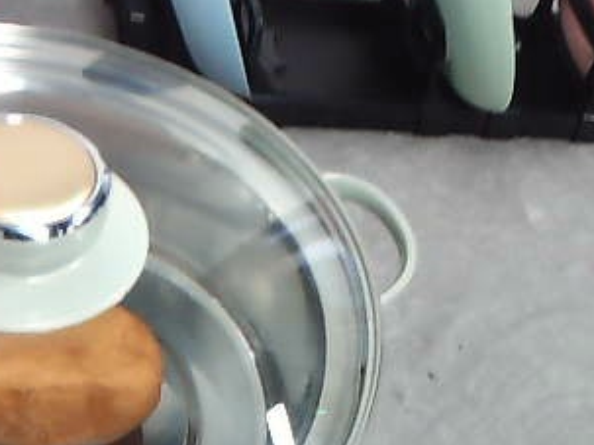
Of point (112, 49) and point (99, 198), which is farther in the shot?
point (112, 49)

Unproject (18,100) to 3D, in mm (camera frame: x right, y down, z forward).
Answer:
(-108, -47, 380)

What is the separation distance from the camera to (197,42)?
1.566ft

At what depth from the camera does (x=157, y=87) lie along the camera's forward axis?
38.5cm

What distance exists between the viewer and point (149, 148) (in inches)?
15.49

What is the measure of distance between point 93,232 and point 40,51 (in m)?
0.135

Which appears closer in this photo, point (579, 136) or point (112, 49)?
point (112, 49)

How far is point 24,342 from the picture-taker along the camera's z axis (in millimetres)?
334

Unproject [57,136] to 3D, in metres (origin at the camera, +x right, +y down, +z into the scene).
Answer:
(-0.069, -0.025, 0.278)

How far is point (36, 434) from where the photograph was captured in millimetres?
345

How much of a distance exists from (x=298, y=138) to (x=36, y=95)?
8.93 inches

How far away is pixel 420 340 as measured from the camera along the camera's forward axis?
19.67 inches

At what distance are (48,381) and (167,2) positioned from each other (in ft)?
0.786

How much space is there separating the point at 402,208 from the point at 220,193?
19.7cm

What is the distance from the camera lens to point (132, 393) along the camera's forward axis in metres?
0.343

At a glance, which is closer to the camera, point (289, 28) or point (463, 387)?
point (463, 387)

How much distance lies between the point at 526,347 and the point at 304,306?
0.201 meters

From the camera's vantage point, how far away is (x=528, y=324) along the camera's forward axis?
52.4 centimetres

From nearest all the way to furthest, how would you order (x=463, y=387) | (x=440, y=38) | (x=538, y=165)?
1. (x=463, y=387)
2. (x=440, y=38)
3. (x=538, y=165)

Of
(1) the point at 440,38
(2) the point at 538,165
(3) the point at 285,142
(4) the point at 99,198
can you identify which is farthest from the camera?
(2) the point at 538,165

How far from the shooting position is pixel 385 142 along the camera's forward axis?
0.600m

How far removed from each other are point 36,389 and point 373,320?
122 millimetres

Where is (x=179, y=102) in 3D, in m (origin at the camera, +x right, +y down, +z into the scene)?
(-0.047, -0.049, 0.385)
